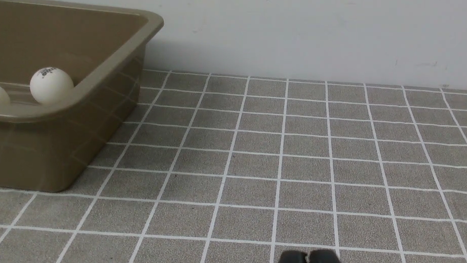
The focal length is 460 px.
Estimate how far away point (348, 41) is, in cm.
55.5
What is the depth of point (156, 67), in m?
0.582
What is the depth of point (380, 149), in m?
0.459
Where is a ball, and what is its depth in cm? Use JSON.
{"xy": [50, 83], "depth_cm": 46.6}
